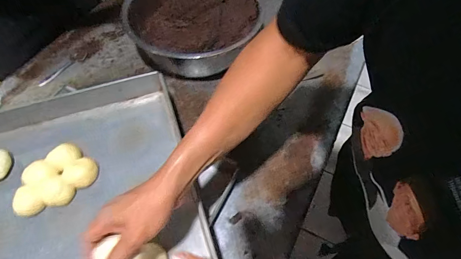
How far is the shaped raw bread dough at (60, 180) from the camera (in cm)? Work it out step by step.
Edge pixels: (13, 211), (93, 159)
Actual size ≈ 17.4 cm
Apparent size = √((93 − 13)² + (211 − 159)²) = 95 px
Focal length ≈ 310 px
Depth = focal length × actual size ÷ apparent size = 310 × 17.4 ÷ 95 = 56.8 cm
